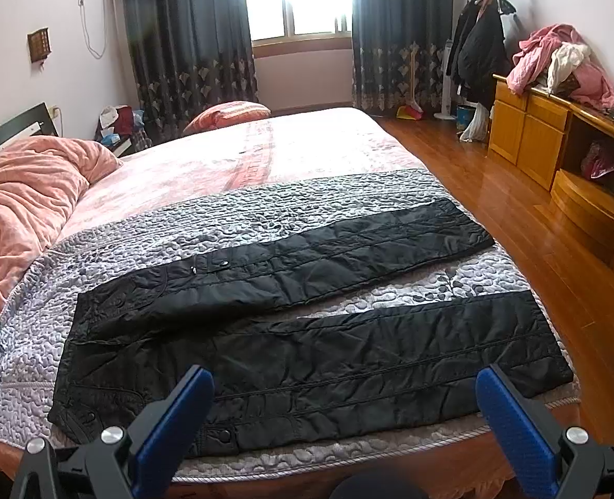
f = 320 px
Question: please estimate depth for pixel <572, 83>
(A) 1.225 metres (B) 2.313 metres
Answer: (A)

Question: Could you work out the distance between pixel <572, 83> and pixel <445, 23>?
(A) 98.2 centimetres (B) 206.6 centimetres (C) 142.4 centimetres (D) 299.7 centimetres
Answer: (B)

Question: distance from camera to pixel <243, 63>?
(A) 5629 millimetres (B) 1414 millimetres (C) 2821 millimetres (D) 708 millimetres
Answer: (C)

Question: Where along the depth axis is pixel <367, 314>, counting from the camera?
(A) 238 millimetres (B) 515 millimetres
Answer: (B)

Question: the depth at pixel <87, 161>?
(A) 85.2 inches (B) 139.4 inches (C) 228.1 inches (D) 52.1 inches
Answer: (D)

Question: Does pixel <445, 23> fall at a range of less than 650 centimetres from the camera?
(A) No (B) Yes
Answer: (B)

